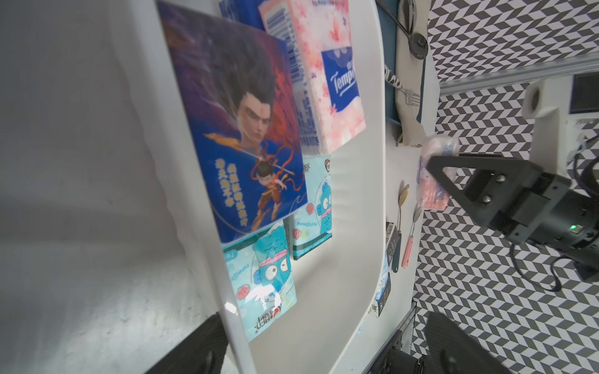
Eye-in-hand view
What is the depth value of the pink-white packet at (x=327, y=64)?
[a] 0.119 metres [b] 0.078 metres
[a]
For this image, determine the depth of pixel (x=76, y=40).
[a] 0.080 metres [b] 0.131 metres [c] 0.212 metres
[a]
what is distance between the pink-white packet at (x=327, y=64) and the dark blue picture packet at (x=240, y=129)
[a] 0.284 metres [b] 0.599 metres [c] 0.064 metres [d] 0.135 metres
[c]
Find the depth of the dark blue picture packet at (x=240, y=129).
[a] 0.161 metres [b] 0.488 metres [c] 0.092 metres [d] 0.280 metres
[c]
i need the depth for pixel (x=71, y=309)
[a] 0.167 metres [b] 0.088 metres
[b]
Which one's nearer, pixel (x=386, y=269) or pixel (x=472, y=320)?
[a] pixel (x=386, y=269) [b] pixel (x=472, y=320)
[a]
